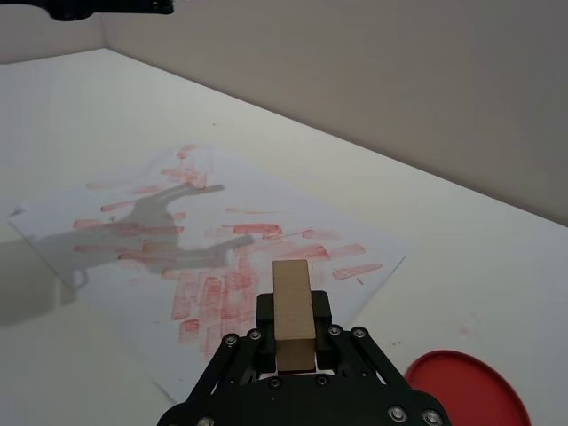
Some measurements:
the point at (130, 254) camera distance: 0.276 metres
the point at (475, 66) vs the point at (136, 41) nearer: the point at (475, 66)
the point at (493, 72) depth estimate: 0.335 metres
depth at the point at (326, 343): 0.143 metres
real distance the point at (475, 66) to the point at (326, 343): 0.330 metres
